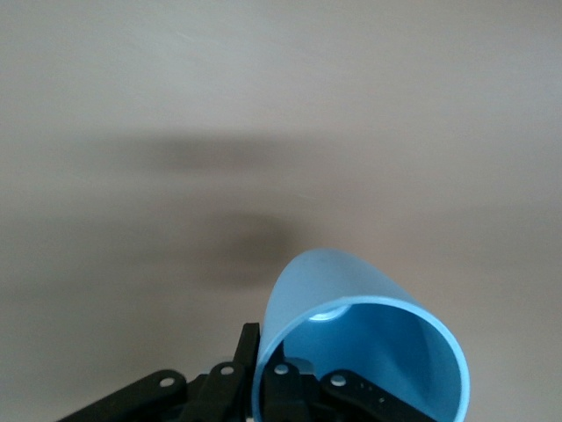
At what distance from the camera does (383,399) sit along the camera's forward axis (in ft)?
0.326

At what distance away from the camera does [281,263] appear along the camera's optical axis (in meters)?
0.353

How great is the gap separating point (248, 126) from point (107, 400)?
0.242 m

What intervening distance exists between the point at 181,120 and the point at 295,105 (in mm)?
100

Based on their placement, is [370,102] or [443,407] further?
[370,102]

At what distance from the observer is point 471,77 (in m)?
0.322

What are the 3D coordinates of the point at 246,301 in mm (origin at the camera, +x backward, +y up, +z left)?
(-361, -92, 40)

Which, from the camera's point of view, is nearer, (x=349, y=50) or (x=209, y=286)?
(x=349, y=50)

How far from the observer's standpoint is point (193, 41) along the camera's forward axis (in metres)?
0.271

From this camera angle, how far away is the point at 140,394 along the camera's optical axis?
0.337ft

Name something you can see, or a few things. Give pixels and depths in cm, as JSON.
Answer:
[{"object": "blue cup", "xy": [368, 342], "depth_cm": 19.1}]

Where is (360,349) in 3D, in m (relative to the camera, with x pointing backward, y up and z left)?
(-0.190, -0.076, -0.043)

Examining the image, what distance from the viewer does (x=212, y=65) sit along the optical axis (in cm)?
28.0

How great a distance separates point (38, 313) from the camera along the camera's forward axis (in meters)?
0.325

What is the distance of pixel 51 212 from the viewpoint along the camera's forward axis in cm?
29.6

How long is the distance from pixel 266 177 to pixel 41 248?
0.213 m

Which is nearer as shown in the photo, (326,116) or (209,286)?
(326,116)

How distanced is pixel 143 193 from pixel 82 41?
0.126 meters
